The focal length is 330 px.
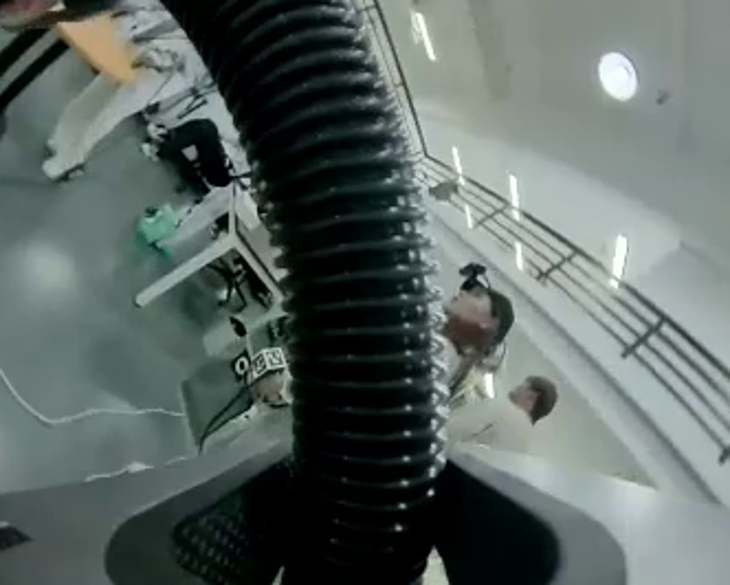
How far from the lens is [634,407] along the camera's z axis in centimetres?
218.4

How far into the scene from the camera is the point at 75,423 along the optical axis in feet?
3.115

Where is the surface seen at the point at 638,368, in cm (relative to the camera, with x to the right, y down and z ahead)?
(244.3, 69.4, 245.5)

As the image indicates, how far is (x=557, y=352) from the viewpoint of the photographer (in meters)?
2.786

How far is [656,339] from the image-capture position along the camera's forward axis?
2606 mm

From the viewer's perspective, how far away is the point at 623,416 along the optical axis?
220.0 centimetres

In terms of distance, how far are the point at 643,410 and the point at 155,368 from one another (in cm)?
337.7

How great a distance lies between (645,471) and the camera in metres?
1.888

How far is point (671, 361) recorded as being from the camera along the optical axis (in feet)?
7.871

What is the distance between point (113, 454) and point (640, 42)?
607.8 cm

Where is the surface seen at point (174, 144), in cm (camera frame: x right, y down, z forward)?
(-188.6, -146.0, 286.3)

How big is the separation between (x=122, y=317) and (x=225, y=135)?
2607 mm

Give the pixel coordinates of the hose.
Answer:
[311, 108]

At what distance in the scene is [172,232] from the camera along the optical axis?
2.147 meters
